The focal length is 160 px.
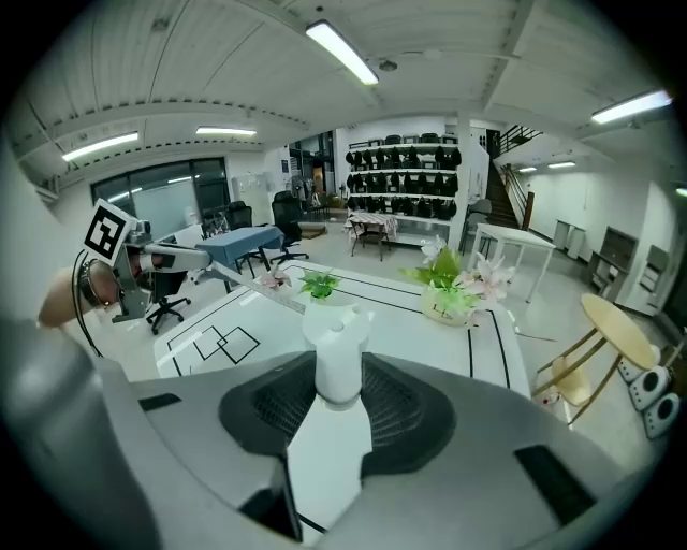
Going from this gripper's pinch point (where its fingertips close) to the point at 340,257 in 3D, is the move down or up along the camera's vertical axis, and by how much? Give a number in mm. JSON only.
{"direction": "up", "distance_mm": 328}

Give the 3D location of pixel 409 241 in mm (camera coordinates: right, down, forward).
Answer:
(1334, -621, 2991)

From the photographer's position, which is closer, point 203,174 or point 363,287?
point 363,287

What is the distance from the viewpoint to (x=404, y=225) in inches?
137.80

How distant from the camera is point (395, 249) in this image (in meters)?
3.02

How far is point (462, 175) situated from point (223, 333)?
11.423 ft

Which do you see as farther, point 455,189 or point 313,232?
point 313,232

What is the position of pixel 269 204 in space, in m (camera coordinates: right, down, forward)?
(-2.249, -2.152, 4.637)

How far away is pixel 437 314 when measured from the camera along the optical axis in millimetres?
327

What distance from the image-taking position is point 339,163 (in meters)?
6.39

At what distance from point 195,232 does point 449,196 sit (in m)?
4.70

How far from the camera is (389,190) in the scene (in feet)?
9.18

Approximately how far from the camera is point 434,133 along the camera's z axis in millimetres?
1963

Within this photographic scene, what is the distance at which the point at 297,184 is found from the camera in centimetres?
528.4

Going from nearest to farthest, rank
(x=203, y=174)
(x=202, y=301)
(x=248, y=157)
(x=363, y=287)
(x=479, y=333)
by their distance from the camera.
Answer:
(x=479, y=333), (x=363, y=287), (x=202, y=301), (x=203, y=174), (x=248, y=157)

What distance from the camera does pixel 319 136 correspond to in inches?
221.39

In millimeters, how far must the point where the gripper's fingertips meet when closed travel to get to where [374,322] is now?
269

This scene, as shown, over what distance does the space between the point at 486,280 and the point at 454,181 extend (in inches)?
109.76

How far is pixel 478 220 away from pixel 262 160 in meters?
6.01

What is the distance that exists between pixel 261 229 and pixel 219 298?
1.13 meters

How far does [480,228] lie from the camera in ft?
5.26

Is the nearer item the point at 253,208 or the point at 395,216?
the point at 395,216

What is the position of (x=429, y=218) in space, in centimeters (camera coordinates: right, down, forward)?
(158.5, -97.2, 260.3)

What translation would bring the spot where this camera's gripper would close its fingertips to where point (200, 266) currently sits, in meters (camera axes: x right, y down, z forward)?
(-0.211, -0.062, 0.097)

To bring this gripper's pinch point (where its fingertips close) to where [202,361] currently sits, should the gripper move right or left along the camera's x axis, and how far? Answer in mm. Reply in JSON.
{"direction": "left", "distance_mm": 294}

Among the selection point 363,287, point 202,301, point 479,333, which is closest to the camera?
point 479,333

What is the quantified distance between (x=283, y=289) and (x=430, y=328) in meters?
0.39
